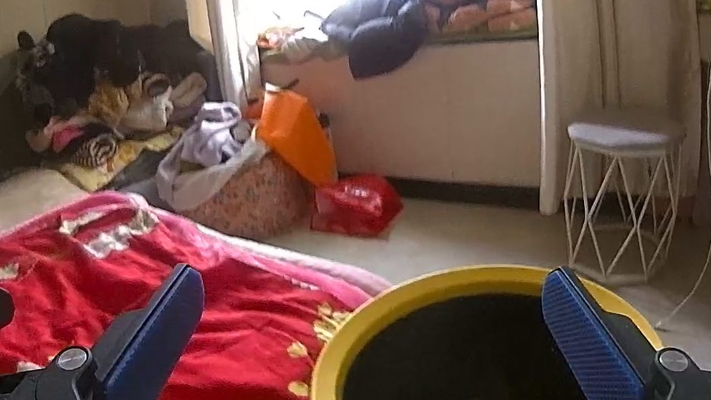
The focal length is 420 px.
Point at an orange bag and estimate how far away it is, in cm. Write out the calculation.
Pixel: (291, 129)
Opposite edges: (264, 101), (335, 165)
Span in the image = √((335 - 264)² + (165 - 101)²) = 96 px
Actual span ≈ 39.9 cm
Depth = focal length · actual span / span in the image = 420 · 39.9 / 96 = 174.6 cm
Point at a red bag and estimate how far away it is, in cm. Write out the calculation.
Pixel: (363, 203)
Opposite edges: (314, 200), (402, 208)
Span in the image = √((402 - 314)² + (208 - 200)²) = 88 px
Actual span ≈ 35.8 cm
Depth = focal length · actual span / span in the image = 420 · 35.8 / 88 = 170.9 cm
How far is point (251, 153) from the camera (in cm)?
156.3
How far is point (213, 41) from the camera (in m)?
1.894
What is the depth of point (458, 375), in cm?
38.7
